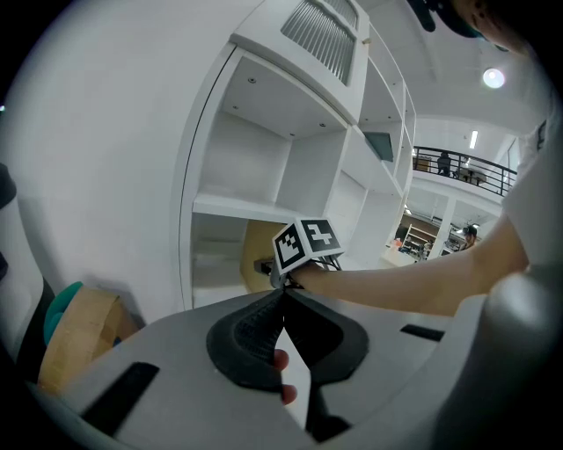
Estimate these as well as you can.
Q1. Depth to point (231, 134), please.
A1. Estimated at 33.5 centimeters.

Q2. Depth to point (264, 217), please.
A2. Estimated at 22.4 centimeters.

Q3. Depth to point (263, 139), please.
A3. Estimated at 38.4 centimeters.

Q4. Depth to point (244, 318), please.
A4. Estimated at 6.0 centimeters.

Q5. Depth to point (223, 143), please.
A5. Estimated at 33.3 centimeters.

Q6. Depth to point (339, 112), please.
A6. Estimated at 21.9 centimeters.

